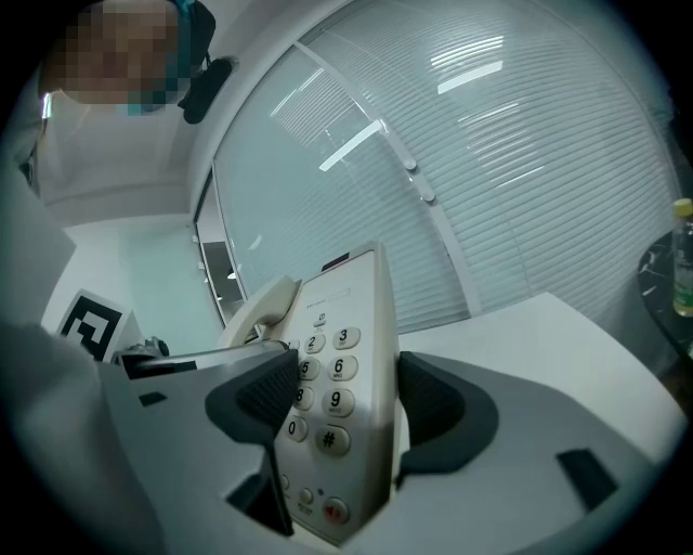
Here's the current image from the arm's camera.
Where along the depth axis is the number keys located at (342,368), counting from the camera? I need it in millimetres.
84 mm
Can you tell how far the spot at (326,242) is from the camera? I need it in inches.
22.0 in
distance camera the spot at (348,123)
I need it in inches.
16.9 in
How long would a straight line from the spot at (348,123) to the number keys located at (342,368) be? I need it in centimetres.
65.7 cm
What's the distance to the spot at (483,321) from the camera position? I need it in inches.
12.1 in
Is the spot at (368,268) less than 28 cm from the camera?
Yes
